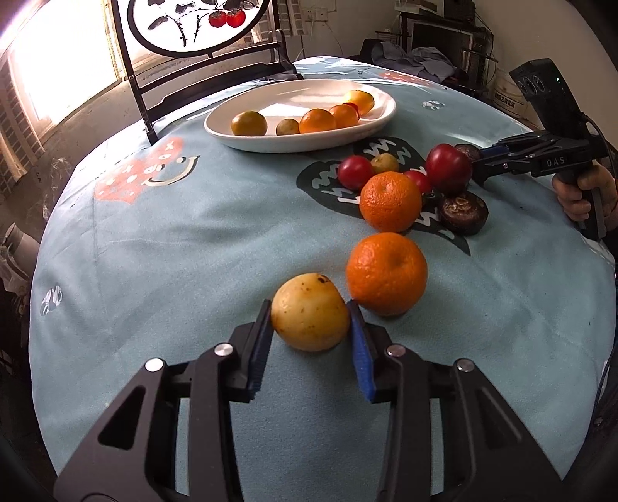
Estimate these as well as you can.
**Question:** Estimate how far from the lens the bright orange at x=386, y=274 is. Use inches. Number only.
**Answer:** 4.3

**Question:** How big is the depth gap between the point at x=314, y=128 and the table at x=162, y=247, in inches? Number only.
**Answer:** 1.7

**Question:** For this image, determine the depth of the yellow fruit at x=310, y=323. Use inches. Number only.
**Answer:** 3.9

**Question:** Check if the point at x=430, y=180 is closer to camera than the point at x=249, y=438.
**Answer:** No

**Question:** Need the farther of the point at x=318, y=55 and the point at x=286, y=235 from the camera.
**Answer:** point at x=318, y=55

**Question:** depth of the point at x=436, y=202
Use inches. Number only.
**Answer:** 6.8

